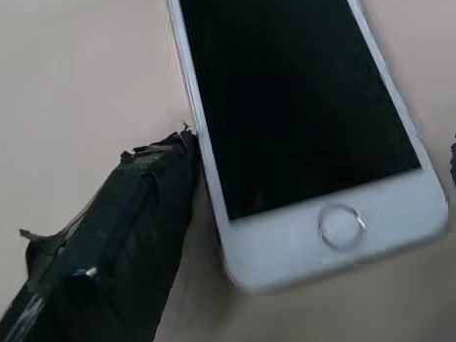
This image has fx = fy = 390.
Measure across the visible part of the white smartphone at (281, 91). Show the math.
Physical size ≈ 5.5 cm
Endpoints: (195, 111), (386, 67)
Size in pixels = √((386 - 195)² + (111 - 67)²) = 196 px
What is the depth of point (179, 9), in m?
0.12
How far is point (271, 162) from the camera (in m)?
0.10
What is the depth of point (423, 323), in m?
0.09
